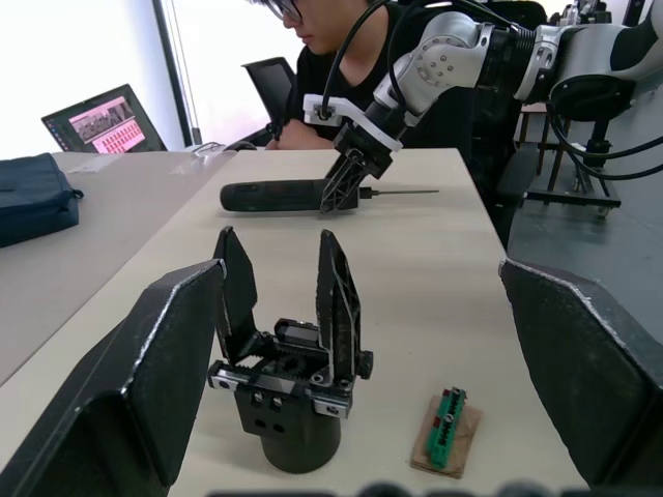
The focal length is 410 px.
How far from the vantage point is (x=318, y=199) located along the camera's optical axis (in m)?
0.494

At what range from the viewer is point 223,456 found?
0.242 meters

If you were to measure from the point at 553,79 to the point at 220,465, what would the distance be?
0.391 m

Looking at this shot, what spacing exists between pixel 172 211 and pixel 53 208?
0.470 ft

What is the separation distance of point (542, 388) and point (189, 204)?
572 mm

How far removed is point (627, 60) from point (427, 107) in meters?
0.167

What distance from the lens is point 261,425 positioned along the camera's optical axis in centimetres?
20.7

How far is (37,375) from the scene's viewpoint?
0.312m

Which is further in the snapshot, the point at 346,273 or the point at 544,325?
the point at 346,273

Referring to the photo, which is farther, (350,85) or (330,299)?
(350,85)

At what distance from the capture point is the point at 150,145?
1.097m

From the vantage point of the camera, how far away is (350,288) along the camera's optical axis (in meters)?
0.191

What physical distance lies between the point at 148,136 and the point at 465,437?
1121 mm

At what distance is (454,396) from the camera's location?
0.807 feet

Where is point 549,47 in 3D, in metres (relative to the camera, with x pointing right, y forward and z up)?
(0.186, 0.345, 0.171)

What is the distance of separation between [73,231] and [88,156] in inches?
17.04

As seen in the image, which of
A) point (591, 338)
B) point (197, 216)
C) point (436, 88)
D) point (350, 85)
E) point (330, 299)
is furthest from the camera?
point (350, 85)

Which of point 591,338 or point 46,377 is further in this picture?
point 46,377

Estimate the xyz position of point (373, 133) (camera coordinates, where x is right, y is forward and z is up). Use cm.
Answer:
(4.4, 42.7, 12.0)

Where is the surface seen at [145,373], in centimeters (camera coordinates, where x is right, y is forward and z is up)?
(-2.8, 6.2, -1.9)

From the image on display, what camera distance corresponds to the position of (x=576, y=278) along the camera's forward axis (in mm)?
79

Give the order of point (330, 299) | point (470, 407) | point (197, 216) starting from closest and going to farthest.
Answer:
point (330, 299) → point (470, 407) → point (197, 216)

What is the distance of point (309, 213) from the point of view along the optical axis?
1.726 feet
